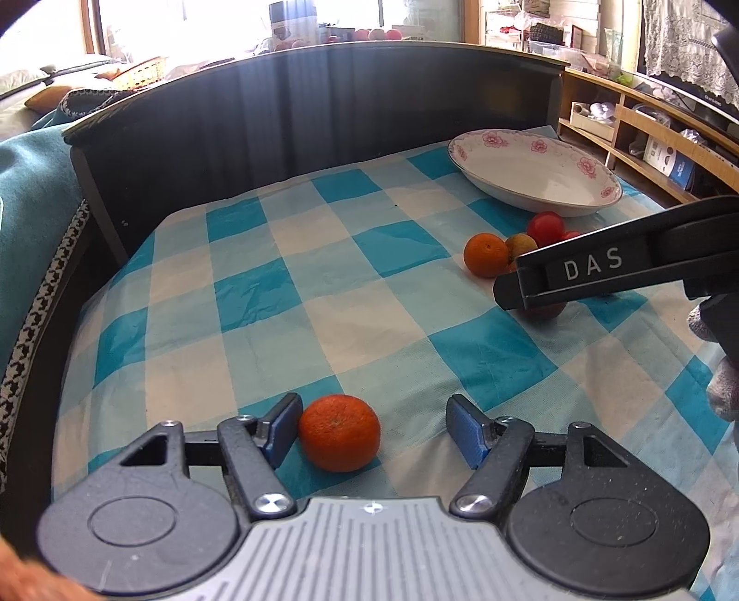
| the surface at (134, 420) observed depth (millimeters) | 154 |
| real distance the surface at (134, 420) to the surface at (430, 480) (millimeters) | 161 |
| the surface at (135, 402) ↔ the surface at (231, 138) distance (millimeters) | 276 |
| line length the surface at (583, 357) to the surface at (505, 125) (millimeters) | 348 |
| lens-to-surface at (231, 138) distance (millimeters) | 301 |
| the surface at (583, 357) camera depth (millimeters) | 174 |
